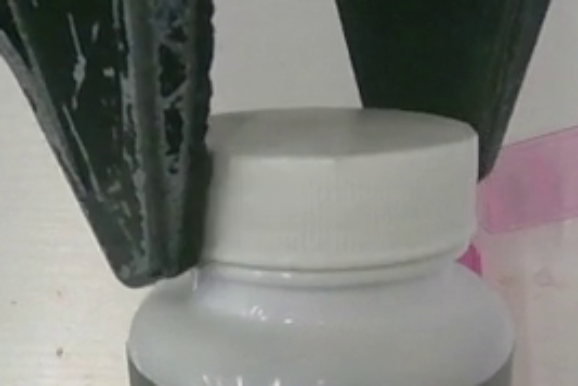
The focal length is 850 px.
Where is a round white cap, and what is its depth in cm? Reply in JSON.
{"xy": [319, 187], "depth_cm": 8.9}
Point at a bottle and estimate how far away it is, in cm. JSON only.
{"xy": [319, 376], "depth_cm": 9.2}
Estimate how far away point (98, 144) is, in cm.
8.4
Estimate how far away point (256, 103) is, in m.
0.296
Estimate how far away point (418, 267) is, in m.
0.096
